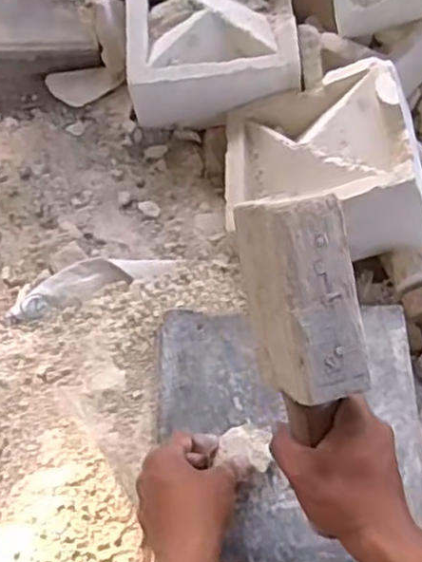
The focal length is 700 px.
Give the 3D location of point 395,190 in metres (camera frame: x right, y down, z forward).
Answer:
(0.180, -0.088, 0.689)

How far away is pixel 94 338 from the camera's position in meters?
0.703

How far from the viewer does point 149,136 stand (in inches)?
34.69

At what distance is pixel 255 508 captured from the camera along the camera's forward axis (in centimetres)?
60.6

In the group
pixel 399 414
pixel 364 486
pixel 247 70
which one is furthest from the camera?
pixel 247 70

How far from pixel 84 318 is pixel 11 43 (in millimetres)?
394

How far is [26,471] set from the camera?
2.065ft

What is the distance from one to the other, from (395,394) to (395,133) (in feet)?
0.907

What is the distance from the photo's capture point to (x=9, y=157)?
2.860 feet

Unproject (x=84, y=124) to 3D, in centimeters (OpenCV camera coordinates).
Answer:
(-16.1, -19.7, 89.2)

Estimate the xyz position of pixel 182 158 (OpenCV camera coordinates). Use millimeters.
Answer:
(-35, -152, 875)

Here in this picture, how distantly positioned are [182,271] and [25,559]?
338mm

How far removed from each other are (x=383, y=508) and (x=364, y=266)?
39.5 cm

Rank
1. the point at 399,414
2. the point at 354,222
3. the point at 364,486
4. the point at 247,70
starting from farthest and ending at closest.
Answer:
the point at 247,70 > the point at 354,222 > the point at 399,414 > the point at 364,486

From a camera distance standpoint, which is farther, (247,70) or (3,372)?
(247,70)

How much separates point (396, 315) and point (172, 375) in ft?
0.765

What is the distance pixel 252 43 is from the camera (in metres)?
0.870

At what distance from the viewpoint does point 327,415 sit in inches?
19.55

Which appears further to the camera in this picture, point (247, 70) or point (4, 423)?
point (247, 70)

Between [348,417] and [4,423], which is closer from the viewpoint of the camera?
[348,417]

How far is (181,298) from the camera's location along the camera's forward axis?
0.734 m

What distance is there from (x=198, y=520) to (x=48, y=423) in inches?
8.62

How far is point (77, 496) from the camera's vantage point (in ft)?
1.971
